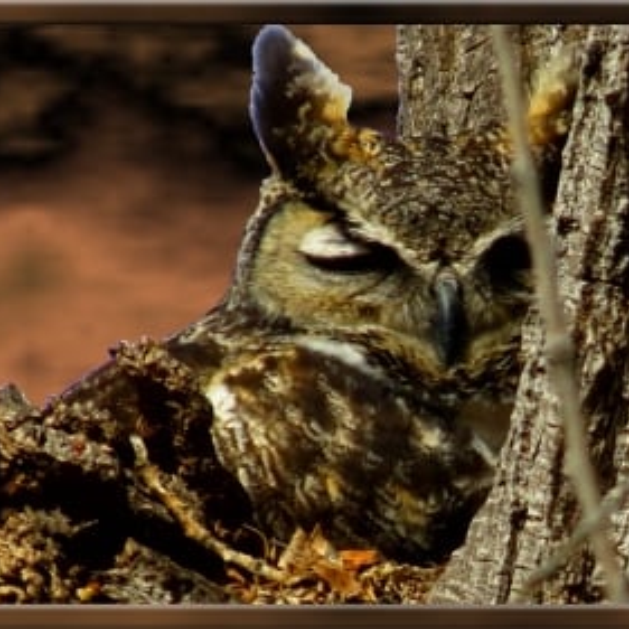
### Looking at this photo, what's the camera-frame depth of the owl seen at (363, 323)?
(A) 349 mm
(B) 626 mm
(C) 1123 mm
(C) 1123 mm

